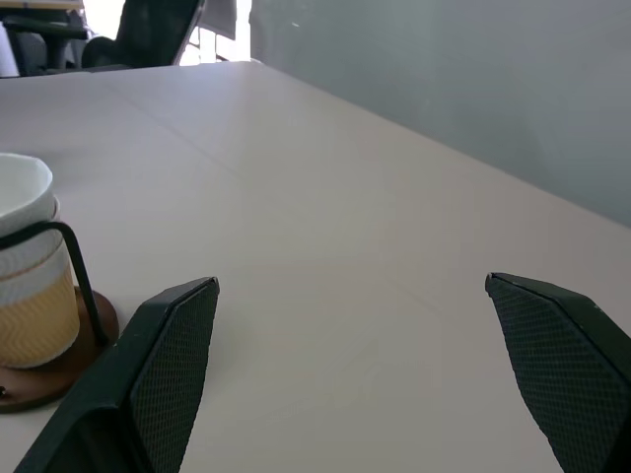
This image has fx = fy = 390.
**Question:** Tell which is farther away: the paper cups at (30, 286) or the spot at pixel (614, 394).
**Answer:** paper cups at (30, 286)

**Question:** Relative to the spot at pixel (17, 263), how far back does the spot at pixel (382, 292) sit (metres)? No need to be exact.
**Answer:** 0.16

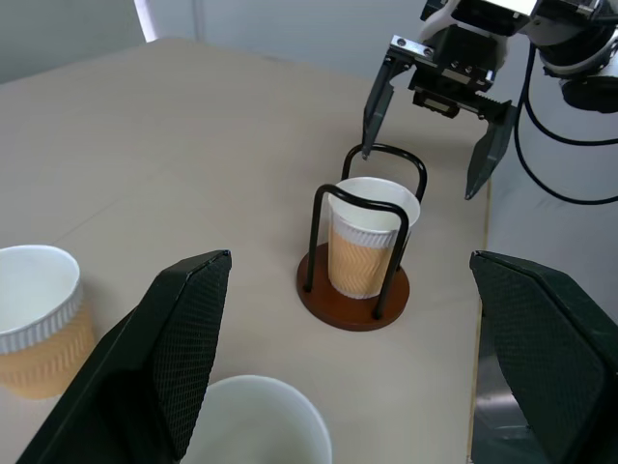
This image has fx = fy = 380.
**Question:** Tell which is farther away: the spot at pixel (194, 305) or the spot at pixel (508, 119).
**Answer:** spot at pixel (508, 119)

**Question:** Relative to the spot at pixel (5, 275), how far back does the spot at pixel (462, 235) sit (metres)? No need to be exact.
**Answer:** 0.18

